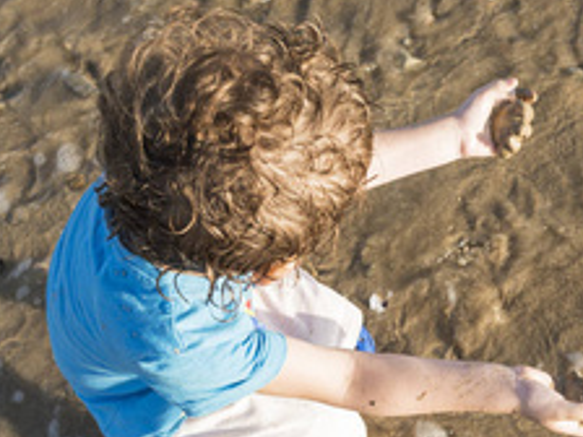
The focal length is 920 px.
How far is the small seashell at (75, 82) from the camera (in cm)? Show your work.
Edge pixels: (60, 71), (95, 94)
Real size ≈ 17.7 cm
Apparent size = √((95 − 60)² + (94 − 71)²) = 42 px
Distance from the camera = focal length × real size / apparent size = 920 × 17.7 / 42 = 387.7 cm
